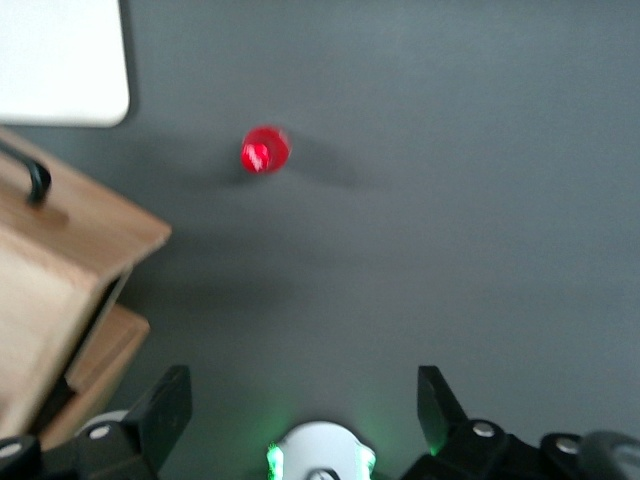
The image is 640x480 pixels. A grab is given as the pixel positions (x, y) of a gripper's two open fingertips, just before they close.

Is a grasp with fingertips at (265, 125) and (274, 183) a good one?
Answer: Yes

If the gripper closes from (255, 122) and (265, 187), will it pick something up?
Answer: Yes

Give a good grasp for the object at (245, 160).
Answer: [[261, 186], [271, 123]]

